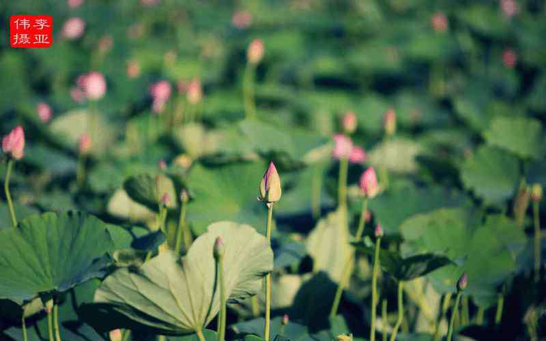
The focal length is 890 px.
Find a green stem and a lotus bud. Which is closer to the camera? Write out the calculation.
Green stem: at (537, 241), depth ≈ 263.6 cm
Lotus bud: at (270, 185), depth ≈ 204.4 cm
Compare the depths: 204.4 < 263.6
Closer: lotus bud
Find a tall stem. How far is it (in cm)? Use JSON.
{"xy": [349, 261], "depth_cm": 237.3}
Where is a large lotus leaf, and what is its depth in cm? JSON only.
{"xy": [190, 280], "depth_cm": 199.2}
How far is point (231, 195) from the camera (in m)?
2.664
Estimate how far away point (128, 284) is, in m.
1.976
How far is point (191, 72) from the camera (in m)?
3.918
